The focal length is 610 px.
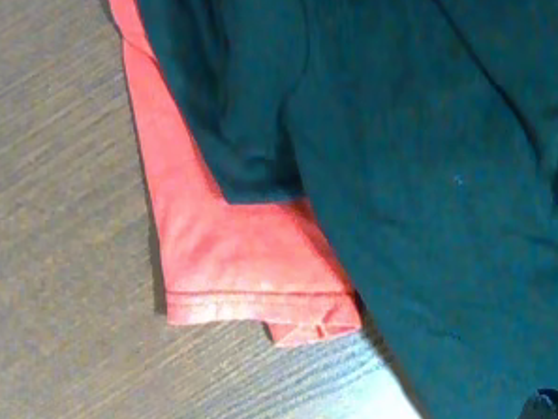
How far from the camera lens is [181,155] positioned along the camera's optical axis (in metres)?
0.303

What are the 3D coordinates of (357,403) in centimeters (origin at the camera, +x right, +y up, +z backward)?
(3.9, -9.7, -31.3)

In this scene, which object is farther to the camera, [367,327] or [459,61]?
[367,327]

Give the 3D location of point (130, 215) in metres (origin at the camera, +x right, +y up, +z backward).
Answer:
(-0.075, -0.003, -0.304)

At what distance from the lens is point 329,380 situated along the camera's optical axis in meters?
0.312

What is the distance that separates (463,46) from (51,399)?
0.263m

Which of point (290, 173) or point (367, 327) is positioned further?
point (367, 327)

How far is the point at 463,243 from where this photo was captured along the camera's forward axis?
29.8cm

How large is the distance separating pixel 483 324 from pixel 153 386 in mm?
164

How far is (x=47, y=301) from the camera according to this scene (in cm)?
29.6

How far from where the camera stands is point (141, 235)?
304 millimetres

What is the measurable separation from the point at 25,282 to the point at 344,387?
0.553 feet

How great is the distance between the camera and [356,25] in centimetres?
29.0

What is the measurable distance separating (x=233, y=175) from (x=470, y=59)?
126mm

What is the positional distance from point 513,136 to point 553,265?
0.066 m

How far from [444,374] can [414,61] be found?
0.499ft

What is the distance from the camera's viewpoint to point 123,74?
30.9 centimetres

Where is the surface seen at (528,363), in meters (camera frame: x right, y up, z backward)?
(0.121, -0.075, -0.309)

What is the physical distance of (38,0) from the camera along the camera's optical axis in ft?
1.004

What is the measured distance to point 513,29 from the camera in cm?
30.0
